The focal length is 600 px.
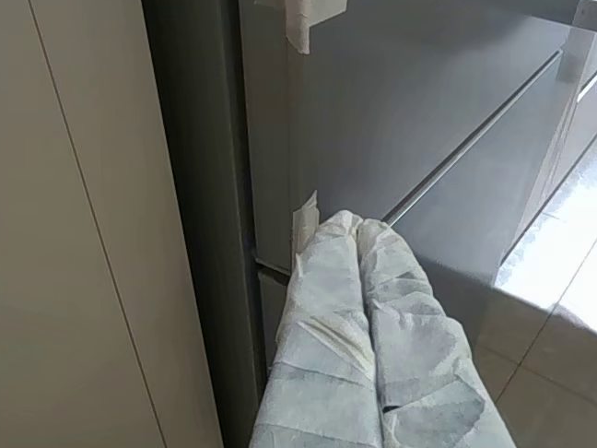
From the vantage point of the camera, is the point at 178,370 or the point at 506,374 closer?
the point at 178,370

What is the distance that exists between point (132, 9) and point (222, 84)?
0.231 ft

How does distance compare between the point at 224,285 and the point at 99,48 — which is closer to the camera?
the point at 99,48

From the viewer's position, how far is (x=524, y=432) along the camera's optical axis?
1.14 meters

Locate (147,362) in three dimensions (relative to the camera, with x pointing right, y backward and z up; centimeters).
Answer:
(-12.6, -49.5, -11.6)

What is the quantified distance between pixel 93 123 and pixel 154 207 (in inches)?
3.24

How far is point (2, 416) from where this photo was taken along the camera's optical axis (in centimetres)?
40.2

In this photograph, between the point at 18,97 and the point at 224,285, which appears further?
the point at 224,285

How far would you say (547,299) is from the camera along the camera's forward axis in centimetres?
143.0

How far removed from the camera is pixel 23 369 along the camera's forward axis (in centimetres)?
40.1

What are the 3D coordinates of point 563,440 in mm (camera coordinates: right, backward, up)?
(515, -1126, -420)

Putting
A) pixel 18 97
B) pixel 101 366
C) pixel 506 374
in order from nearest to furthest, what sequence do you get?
pixel 18 97, pixel 101 366, pixel 506 374

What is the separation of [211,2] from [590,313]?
1297 mm

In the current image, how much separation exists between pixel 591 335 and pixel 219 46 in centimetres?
124.2

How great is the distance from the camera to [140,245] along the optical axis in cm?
43.6

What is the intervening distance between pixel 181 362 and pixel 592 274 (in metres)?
1.27

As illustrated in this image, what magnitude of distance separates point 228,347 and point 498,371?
884 mm

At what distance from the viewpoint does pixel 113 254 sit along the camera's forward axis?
1.376 ft

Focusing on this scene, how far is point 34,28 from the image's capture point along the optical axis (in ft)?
1.03

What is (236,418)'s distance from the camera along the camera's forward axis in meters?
0.63

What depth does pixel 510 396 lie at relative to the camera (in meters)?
1.21

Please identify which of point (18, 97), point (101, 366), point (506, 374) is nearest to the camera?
point (18, 97)

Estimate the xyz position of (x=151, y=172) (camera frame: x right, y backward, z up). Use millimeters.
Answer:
(-101, -416, 34)
